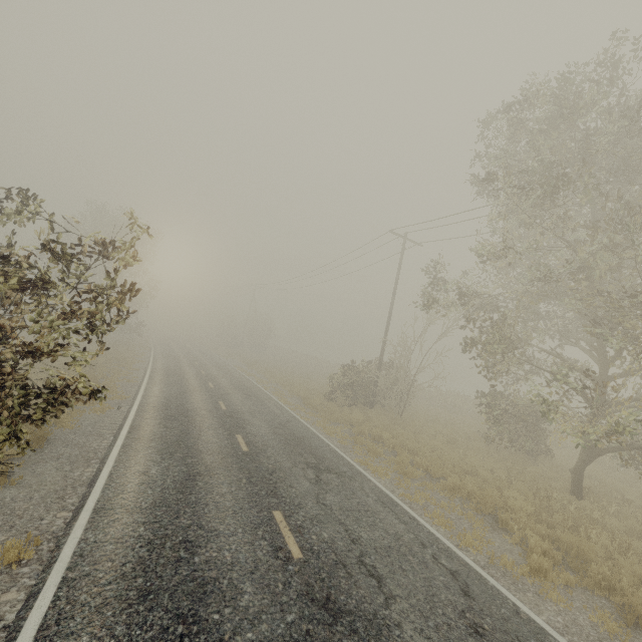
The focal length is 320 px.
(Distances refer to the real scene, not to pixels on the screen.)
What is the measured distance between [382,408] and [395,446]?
915cm

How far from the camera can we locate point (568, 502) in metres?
10.9

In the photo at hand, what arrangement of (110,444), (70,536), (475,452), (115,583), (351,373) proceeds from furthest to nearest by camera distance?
(351,373), (475,452), (110,444), (70,536), (115,583)

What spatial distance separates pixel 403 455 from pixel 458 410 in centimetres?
1547

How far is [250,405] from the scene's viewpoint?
16.4m

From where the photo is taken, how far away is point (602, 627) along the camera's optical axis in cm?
565

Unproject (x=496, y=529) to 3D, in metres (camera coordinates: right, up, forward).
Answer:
(4.64, -5.51, 8.50)

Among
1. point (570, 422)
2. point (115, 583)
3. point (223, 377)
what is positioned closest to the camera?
point (115, 583)

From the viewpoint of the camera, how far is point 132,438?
32.9 ft

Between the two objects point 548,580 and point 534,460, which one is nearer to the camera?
point 548,580

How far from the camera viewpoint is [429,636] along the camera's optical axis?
4.57 metres

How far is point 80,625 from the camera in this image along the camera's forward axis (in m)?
4.00

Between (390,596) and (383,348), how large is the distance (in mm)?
16377

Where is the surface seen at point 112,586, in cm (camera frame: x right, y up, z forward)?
(-299, -381, 461)

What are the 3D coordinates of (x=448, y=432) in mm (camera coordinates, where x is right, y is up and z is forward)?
(7085, -6196, 17781)

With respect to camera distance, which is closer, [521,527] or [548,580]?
[548,580]

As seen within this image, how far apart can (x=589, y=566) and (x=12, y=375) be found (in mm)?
11604

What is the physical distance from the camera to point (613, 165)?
932 cm

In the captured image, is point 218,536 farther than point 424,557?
No

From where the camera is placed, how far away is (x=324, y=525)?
6.88m

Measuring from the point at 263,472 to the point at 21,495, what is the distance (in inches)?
203

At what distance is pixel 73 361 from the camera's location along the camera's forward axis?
4.77m
